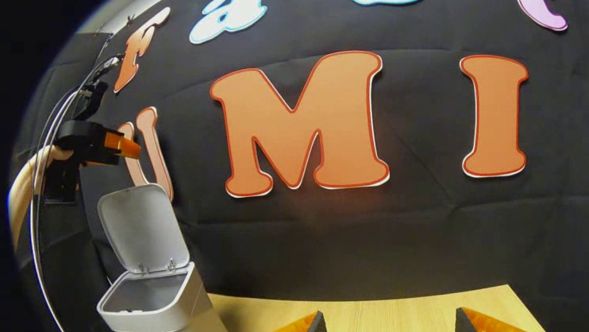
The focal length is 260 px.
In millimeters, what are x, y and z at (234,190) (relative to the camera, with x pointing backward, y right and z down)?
(-563, -137, 56)

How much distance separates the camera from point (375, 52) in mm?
423

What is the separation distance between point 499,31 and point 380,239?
22.77 inches

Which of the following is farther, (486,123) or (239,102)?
(239,102)

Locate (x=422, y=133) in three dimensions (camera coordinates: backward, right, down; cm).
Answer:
(-42.1, 22.7, -7.5)

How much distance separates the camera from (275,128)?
19.75 inches

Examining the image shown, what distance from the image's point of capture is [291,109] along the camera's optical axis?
0.48m

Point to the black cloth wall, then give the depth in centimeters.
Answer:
[586,191], 29.5 centimeters

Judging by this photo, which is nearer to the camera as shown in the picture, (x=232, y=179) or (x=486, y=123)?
(x=486, y=123)

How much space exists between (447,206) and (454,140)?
0.15 meters

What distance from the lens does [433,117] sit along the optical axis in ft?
1.34

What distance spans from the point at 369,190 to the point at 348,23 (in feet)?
1.27

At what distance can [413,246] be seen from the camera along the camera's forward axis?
1.531ft

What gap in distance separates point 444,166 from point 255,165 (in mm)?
377

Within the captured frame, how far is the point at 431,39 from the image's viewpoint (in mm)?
385

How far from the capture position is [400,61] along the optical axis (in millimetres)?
411

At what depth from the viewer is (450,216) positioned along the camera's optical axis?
1.407 ft

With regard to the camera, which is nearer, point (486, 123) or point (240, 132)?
point (486, 123)

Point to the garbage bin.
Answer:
(150, 307)
